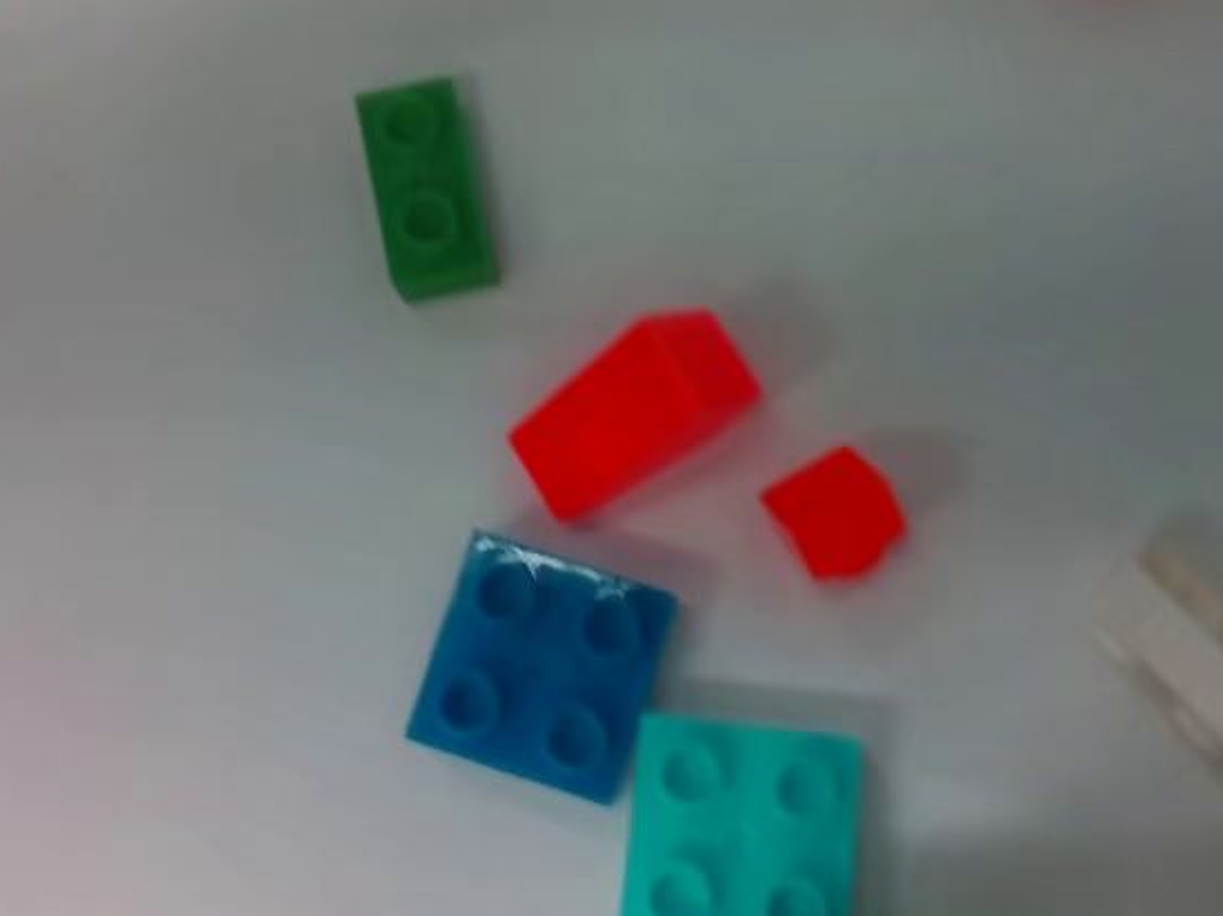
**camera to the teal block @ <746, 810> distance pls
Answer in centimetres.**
approximately 18.7 centimetres

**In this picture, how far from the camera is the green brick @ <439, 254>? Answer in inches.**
approximately 8.1 inches

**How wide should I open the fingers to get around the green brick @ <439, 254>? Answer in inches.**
approximately 0.6 inches

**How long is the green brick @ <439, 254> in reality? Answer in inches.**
approximately 1.3 inches

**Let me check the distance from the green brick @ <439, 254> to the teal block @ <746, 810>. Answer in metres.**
approximately 0.094 metres

